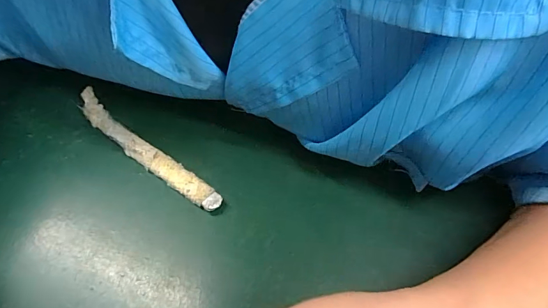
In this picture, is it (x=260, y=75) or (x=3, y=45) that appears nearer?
(x=260, y=75)

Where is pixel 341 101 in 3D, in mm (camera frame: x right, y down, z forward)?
(33, -26, 182)

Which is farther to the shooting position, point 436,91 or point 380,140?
point 380,140

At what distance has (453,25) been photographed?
12.0 centimetres

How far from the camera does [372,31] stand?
15.5 cm

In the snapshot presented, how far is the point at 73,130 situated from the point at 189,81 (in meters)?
0.097

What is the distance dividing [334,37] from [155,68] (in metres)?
0.093

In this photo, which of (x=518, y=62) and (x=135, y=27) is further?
(x=135, y=27)

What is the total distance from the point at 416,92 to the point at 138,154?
0.159 m

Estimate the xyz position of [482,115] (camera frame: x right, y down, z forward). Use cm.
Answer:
(8.6, -1.6, 15.2)

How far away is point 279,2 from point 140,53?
0.250 ft

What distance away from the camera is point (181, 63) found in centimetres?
18.9

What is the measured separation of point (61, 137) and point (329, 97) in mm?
174

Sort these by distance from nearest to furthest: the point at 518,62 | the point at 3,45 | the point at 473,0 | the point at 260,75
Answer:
1. the point at 473,0
2. the point at 518,62
3. the point at 260,75
4. the point at 3,45

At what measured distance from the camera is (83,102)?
243 millimetres

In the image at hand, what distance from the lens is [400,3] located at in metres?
0.129

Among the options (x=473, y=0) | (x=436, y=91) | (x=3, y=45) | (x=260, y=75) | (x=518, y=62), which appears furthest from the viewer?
(x=3, y=45)

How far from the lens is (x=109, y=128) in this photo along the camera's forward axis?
234 millimetres

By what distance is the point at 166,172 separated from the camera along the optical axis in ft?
0.715

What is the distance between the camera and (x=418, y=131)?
0.570ft

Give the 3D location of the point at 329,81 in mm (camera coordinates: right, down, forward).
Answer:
(26, -34, 174)

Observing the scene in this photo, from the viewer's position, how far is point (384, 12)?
0.439ft
